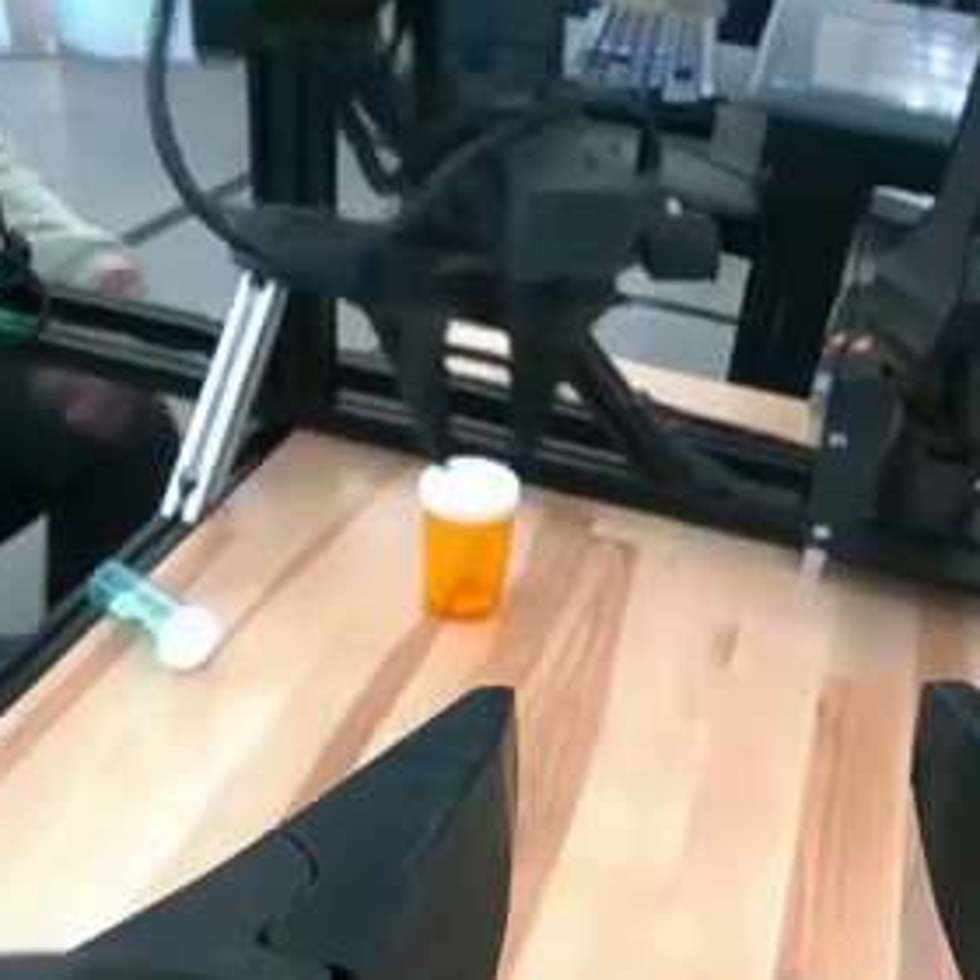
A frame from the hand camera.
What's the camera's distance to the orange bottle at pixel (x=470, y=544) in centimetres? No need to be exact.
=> 52
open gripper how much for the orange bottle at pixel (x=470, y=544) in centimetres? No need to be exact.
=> 4
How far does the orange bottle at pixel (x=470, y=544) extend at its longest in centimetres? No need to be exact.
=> 8
